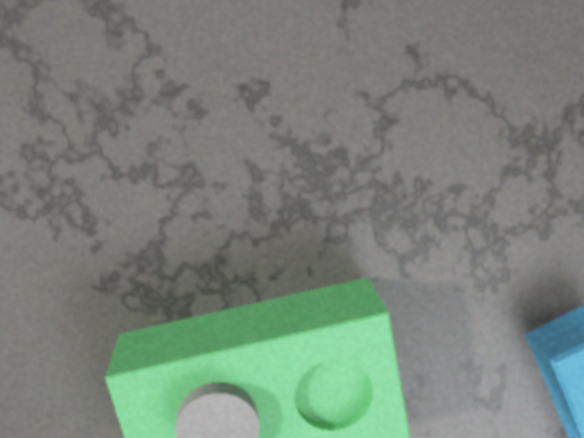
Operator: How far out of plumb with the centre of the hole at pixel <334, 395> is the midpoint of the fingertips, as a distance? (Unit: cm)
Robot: 3cm
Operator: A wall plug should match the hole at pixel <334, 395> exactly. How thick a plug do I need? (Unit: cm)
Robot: 2cm
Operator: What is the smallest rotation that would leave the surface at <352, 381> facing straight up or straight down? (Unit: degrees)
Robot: 0 deg
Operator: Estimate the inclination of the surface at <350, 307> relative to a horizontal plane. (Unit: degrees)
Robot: 90 deg
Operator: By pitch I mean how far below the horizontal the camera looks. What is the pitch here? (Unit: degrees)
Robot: 74 deg
